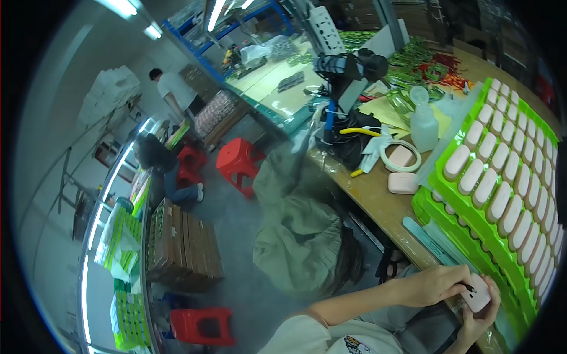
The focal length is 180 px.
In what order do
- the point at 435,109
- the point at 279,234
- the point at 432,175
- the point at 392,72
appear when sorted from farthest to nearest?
the point at 279,234, the point at 392,72, the point at 435,109, the point at 432,175

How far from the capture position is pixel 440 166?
0.20m

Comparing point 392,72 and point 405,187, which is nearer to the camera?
point 405,187

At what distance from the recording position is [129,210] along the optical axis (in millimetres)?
1245

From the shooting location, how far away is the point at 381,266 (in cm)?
68.3

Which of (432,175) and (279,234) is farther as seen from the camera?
(279,234)

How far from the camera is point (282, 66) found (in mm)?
1033

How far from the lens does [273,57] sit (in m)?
1.09

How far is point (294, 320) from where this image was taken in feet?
0.79

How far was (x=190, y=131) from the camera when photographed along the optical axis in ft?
11.66

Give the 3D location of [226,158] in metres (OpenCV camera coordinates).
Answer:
(-0.550, -0.195, 1.434)

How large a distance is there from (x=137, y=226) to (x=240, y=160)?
3.980 ft

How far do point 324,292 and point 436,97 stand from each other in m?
0.86

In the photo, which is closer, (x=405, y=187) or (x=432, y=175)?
(x=432, y=175)

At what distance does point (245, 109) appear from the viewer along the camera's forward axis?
1.65 m

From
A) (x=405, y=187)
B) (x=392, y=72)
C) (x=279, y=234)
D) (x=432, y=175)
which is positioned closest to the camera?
(x=432, y=175)

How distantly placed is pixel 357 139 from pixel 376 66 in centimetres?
17.5

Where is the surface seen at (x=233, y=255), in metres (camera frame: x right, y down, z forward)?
(-0.542, 0.672, 1.509)

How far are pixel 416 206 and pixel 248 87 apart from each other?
1.24 meters

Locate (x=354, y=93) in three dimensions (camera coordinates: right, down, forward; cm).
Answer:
(13.5, -19.1, 34.5)

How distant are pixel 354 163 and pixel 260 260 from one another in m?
0.68

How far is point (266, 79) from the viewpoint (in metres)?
1.05

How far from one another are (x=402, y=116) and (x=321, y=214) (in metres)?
0.53
